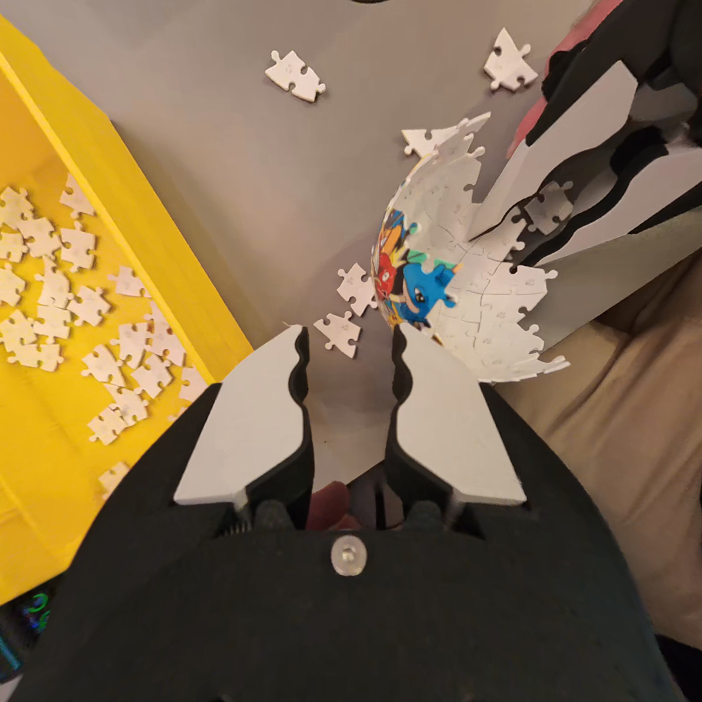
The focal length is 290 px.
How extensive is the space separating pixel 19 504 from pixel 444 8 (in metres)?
0.463

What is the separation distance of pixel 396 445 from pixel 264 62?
288 millimetres

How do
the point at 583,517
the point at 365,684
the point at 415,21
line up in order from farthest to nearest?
the point at 415,21
the point at 583,517
the point at 365,684

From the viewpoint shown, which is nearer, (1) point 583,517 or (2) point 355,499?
(1) point 583,517

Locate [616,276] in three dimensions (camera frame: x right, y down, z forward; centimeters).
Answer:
(19.8, -5.6, 22.0)

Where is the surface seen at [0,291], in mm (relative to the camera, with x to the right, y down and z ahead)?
(-288, -49, 242)

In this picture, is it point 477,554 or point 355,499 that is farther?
point 355,499

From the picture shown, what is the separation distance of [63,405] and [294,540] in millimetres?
312

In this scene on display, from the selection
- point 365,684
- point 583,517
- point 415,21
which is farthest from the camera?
point 415,21

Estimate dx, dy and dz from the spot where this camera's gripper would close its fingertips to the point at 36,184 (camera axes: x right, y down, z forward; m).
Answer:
(-0.251, -0.122, 0.092)

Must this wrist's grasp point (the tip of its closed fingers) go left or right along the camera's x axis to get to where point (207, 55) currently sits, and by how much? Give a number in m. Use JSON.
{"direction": "left", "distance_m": 0.107}

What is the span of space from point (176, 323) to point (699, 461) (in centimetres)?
35.8

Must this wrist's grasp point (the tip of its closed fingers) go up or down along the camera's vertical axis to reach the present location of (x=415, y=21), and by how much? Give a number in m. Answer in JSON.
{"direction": "up", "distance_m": 0.224}

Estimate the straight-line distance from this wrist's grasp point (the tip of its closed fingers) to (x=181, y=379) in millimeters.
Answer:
179

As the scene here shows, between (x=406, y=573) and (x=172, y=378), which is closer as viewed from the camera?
(x=406, y=573)

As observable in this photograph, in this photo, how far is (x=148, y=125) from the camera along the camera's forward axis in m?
0.228

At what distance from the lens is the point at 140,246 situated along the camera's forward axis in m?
0.150

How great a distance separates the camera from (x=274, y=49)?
217 millimetres

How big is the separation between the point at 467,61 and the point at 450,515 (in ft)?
0.949

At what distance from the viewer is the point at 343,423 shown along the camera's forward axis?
244 millimetres

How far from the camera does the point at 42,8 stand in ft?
0.732

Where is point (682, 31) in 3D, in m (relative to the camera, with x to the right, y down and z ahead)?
(0.127, -0.122, 0.113)

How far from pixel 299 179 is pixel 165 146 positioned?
0.108m

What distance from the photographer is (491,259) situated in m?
0.210

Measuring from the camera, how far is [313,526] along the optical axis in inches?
5.16

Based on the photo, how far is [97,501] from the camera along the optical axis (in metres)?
0.251

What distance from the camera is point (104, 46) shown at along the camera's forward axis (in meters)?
0.223
